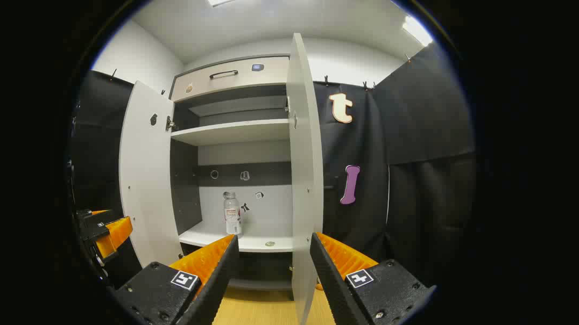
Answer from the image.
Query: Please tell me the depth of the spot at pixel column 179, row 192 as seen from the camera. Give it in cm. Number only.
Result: 50
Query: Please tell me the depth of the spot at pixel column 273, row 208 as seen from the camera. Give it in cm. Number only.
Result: 64
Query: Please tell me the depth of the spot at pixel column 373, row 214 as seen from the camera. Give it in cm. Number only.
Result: 96
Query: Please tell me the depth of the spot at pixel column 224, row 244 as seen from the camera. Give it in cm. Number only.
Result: 11
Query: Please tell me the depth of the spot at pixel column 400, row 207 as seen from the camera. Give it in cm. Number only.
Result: 84
